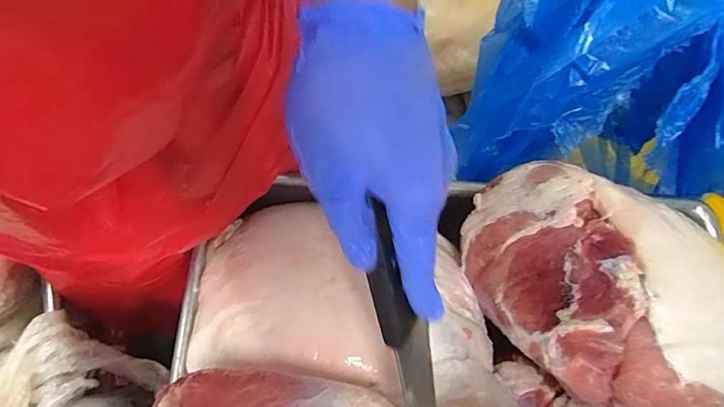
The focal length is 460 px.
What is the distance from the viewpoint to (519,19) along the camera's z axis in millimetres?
694

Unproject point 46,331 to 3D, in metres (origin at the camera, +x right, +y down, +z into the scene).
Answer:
(-0.335, 0.135, 0.461)

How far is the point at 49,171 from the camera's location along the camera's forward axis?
6.31 inches

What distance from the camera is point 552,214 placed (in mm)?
444

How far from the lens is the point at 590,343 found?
380 millimetres

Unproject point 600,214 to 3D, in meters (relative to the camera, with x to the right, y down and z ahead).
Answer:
(0.213, 0.010, 0.429)

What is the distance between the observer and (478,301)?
1.632ft

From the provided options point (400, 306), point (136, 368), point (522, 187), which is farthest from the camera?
point (136, 368)

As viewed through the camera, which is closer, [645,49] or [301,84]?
[301,84]

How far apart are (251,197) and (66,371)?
0.265m

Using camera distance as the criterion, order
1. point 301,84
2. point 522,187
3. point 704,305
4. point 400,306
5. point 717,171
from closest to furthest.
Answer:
point 301,84 < point 400,306 < point 704,305 < point 522,187 < point 717,171

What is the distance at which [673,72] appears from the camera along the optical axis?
640 mm

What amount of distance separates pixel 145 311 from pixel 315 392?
13.44 inches

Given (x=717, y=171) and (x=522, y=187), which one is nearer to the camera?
(x=522, y=187)

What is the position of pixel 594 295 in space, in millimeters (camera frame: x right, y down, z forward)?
(188, 75, 390)

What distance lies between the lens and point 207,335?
0.450m

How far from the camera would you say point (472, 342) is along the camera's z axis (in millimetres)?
457

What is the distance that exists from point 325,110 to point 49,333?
1.471 feet

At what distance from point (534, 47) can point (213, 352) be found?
60.9 centimetres

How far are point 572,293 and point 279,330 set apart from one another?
26.2 cm

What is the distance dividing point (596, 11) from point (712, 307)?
14.74 inches

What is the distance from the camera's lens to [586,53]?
22.90 inches

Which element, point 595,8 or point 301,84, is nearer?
point 301,84
